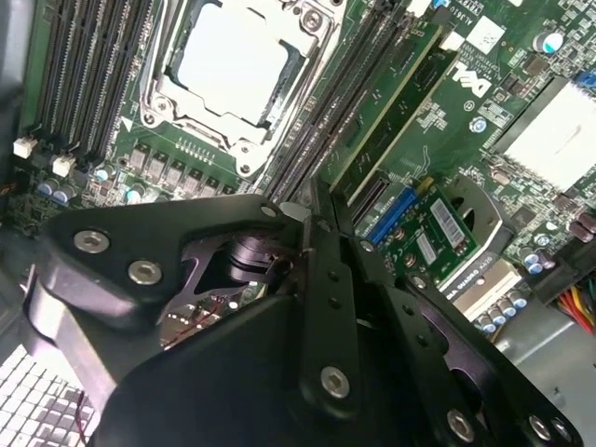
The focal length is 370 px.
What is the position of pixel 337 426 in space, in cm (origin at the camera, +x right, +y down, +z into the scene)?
(0.7, 3.5, 6.2)

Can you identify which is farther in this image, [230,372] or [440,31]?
[440,31]

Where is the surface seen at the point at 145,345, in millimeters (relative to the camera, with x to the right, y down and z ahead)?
(-29, 24, 70)

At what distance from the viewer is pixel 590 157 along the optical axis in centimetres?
18.3

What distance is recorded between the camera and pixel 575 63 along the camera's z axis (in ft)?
0.563

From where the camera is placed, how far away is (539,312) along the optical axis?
9.36 inches

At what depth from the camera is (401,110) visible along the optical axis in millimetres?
165

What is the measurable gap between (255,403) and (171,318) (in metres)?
0.201

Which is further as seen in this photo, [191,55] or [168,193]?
[168,193]

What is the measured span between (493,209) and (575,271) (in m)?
0.105

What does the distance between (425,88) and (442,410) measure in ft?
0.426

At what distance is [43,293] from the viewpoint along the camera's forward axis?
0.233 ft

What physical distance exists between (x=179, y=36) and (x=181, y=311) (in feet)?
0.548

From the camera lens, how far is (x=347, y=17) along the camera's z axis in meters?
0.165

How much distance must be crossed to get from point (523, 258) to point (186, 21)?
0.741ft

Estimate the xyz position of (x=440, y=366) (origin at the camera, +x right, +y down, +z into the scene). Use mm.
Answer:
(32, 32, 81)

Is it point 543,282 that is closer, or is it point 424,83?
point 424,83

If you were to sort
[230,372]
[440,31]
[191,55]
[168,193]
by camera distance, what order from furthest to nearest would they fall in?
[168,193] > [191,55] > [440,31] > [230,372]

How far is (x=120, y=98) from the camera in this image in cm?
18.6

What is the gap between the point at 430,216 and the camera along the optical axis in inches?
7.03

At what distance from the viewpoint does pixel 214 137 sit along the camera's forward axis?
0.192 metres

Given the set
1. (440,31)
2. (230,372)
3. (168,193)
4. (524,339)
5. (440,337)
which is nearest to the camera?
(230,372)
